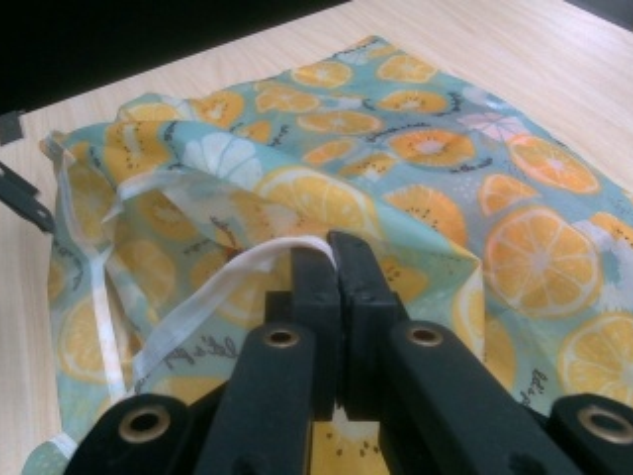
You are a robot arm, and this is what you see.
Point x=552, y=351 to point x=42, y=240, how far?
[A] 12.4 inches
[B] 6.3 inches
A
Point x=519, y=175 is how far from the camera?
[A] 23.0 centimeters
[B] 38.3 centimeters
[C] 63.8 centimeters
A
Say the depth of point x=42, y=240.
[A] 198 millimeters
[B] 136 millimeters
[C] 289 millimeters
C
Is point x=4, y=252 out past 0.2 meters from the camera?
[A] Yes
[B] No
A
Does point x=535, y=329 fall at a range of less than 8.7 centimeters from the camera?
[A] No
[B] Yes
A
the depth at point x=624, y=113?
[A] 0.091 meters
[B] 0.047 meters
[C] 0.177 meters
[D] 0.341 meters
D
